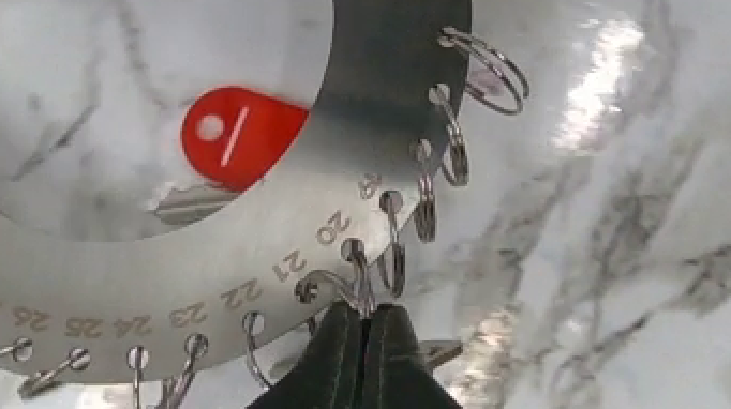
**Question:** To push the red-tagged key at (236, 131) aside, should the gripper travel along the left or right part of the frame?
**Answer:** left

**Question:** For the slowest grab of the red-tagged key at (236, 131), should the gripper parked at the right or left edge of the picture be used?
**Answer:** right

